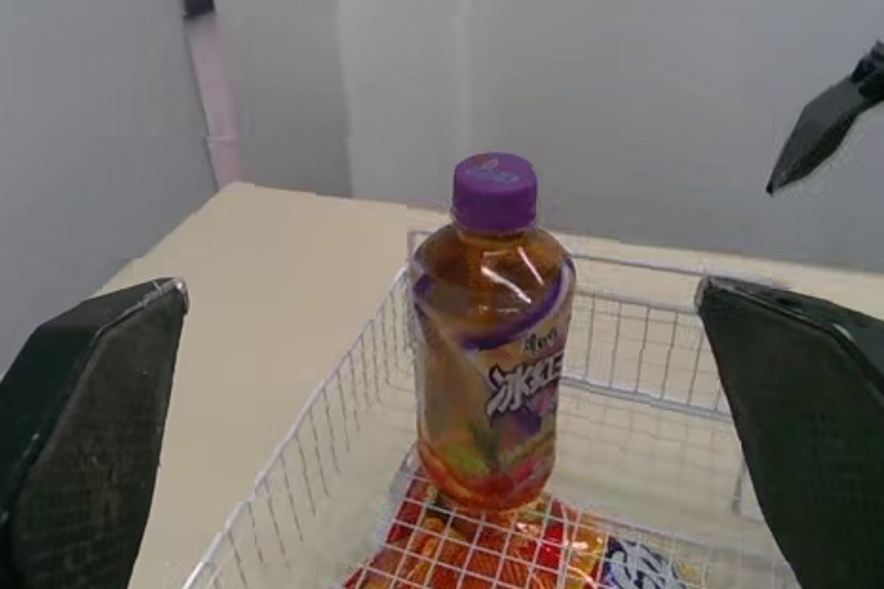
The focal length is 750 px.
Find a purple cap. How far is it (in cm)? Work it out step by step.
Location: (493, 181)
Endpoints: (453, 192), (537, 192)
Size in the image = 537 - 453 = 84 px
Physical size ≈ 2.6 cm
Depth = focal length · physical size / size in the image = 750 · 2.6 / 84 = 23.2 cm
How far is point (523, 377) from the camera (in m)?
0.257
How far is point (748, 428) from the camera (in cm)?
9.2
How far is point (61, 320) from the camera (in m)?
0.080
